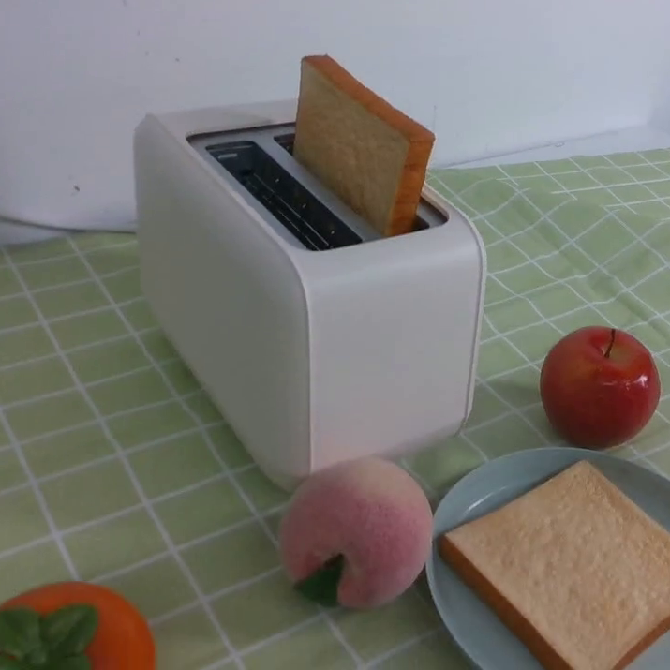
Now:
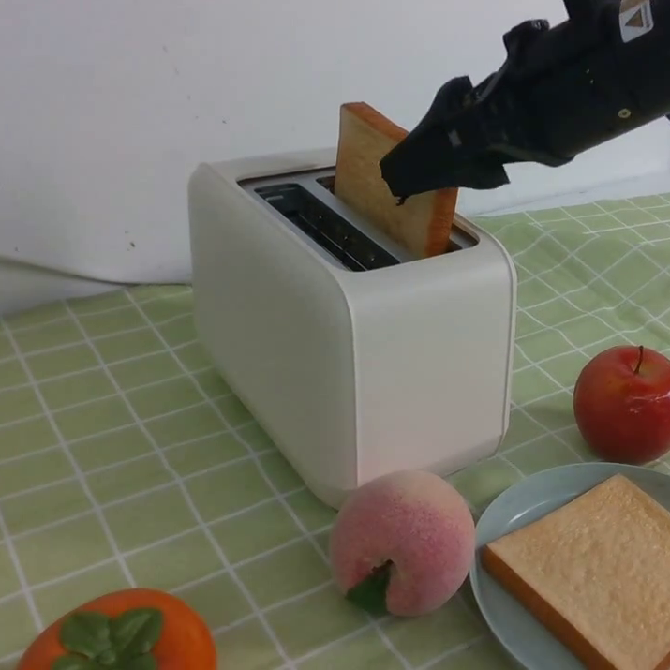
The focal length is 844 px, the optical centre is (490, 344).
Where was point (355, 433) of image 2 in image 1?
[309, 418]
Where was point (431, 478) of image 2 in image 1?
[388, 468]
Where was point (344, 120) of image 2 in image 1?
[305, 75]
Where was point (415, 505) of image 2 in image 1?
[370, 499]
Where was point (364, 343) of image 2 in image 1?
[320, 326]
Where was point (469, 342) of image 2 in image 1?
[433, 324]
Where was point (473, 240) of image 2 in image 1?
[442, 217]
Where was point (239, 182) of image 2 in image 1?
[189, 138]
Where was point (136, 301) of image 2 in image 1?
[79, 250]
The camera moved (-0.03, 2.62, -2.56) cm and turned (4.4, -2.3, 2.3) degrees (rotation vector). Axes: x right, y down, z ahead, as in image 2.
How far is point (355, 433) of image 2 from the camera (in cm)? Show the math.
Same point in image 1: (309, 418)
Lens distortion: small
With the camera's turn undone = (309, 418) rotated by (-4.4, 2.3, -2.3) degrees = (347, 490)
Shift in y = 490 - 433 = 57 px
Pixels from centre = 490 - 344 = 146 px
Depth = (focal length * move down - pixels from centre * move ahead) / shift = (844 * 2.62 - 146 * (-2.56)) / 57 = (2211.28 - (-373.76)) / 57 = 2585.04 / 57 = 45.4 cm
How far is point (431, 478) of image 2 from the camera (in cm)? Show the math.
Same point in image 1: (388, 468)
Lens distortion: small
With the camera's turn undone = (388, 468) rotated by (-4.4, 2.3, -2.3) degrees = (427, 538)
Shift in y = 538 - 478 = 60 px
Pixels from centre = 538 - 344 = 194 px
Depth = (focal length * move down - pixels from centre * move ahead) / shift = (844 * 2.62 - 194 * (-2.56)) / 60 = (2211.28 - (-496.64)) / 60 = 2707.92 / 60 = 45.1 cm
